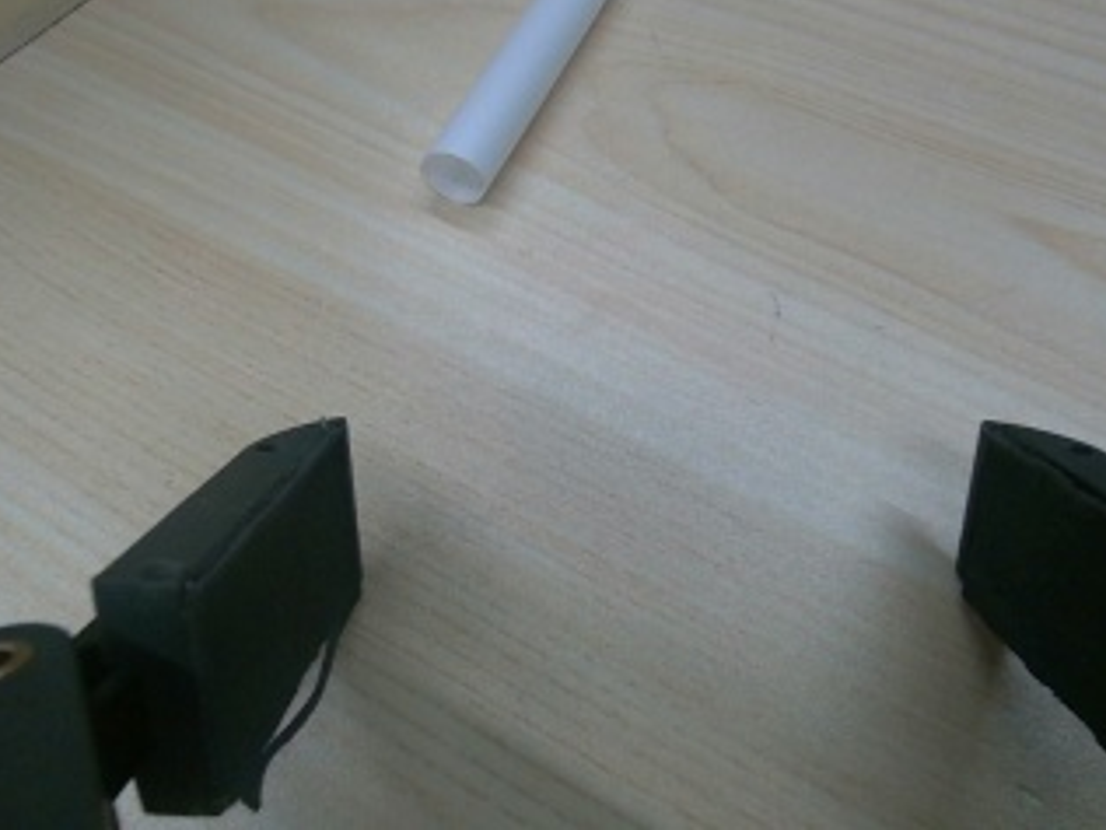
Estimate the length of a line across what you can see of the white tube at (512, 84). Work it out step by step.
True span ~ 1.1 cm
Endpoints: (489, 70), (542, 103)
Span in the image = sqrt((542 - 489)**2 + (103 - 70)**2) = 62 px
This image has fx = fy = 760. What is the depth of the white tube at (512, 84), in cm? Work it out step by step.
Depth = focal length * true span / span in the image = 760 * 1.1 / 62 = 13.5 cm
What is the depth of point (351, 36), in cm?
15.6
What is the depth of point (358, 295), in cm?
12.5
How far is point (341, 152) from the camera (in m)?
0.14
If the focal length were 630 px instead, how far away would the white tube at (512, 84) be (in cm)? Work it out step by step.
Depth = focal length * true span / span in the image = 630 * 1.1 / 62 = 11.2 cm
